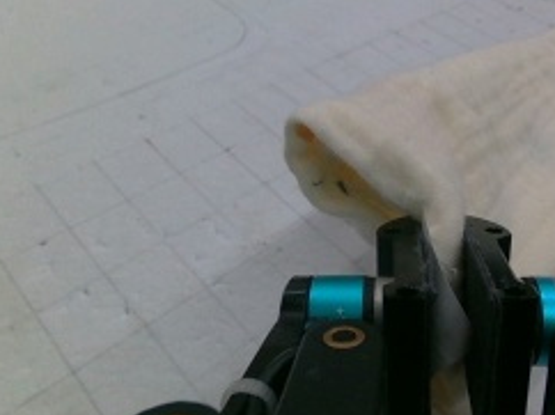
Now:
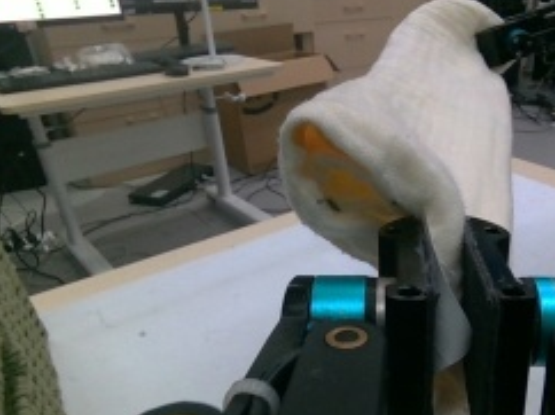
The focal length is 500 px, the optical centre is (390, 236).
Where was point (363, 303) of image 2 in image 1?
on the gripper
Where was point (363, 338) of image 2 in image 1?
on the gripper
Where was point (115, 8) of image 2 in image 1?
out of view
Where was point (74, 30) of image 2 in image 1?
out of view
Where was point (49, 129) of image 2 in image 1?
out of view
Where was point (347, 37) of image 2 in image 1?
out of view
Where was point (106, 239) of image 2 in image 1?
out of view
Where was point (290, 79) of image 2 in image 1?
out of view
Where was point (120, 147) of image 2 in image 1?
out of view
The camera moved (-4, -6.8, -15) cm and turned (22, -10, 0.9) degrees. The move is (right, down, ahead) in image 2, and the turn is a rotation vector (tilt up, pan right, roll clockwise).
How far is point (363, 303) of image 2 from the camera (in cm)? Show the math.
In image 1: it moves with the camera, so can't triangulate
Estimated depth: about 8.4 cm
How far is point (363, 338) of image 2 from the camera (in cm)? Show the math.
In image 1: it moves with the camera, so can't triangulate
Estimated depth: about 7.1 cm
